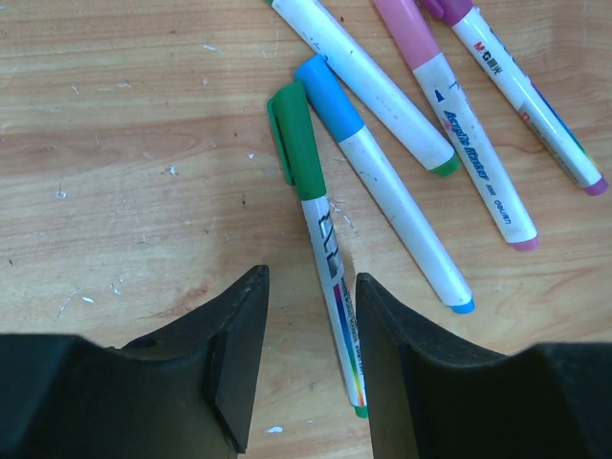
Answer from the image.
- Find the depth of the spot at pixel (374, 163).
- approximately 142 mm
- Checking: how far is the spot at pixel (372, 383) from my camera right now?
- approximately 103 mm
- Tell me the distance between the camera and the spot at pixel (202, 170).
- approximately 140 mm
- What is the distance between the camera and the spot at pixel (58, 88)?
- approximately 126 mm
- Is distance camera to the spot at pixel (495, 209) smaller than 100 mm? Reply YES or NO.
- NO
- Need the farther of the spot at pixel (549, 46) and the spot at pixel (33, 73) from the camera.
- the spot at pixel (549, 46)
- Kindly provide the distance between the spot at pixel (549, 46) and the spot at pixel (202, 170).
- approximately 153 mm
